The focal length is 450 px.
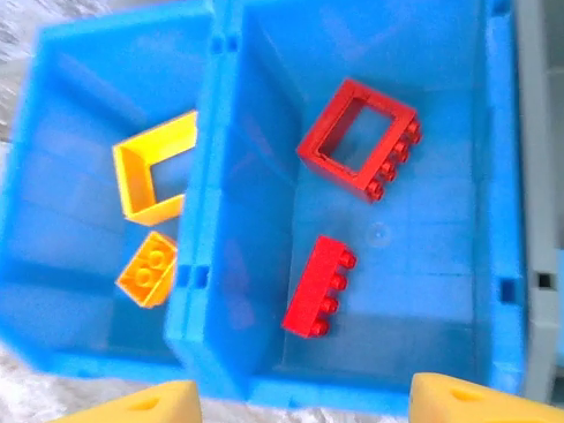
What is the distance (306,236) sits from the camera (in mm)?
330

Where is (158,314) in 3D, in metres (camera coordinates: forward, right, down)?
(0.356, -0.097, 0.081)

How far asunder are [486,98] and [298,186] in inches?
6.13

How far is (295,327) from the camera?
0.28 meters

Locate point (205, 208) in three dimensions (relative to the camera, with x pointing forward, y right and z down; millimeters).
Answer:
(237, -39, -2)

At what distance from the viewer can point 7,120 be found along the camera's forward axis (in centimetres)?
49.0

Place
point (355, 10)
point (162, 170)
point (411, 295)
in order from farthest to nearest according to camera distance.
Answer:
point (162, 170), point (411, 295), point (355, 10)

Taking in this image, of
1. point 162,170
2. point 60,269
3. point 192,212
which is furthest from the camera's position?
point 162,170

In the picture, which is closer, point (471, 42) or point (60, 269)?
point (471, 42)

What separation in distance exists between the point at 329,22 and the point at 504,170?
142 mm

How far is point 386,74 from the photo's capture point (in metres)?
0.31

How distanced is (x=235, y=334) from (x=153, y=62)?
198mm

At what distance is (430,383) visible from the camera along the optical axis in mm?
81

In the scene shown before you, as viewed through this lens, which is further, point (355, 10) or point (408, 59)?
point (408, 59)

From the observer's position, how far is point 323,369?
29.9 centimetres

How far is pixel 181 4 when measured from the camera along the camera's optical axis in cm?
28.4

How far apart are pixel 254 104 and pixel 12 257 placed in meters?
0.18

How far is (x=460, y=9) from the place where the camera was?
0.809 ft

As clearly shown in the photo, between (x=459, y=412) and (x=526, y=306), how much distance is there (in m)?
0.12

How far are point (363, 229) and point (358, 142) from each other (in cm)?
6.7

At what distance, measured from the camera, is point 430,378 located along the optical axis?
8.4 cm

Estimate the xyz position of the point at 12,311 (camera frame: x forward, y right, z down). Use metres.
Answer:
(0.290, -0.172, 0.064)

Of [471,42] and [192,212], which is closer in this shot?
[192,212]
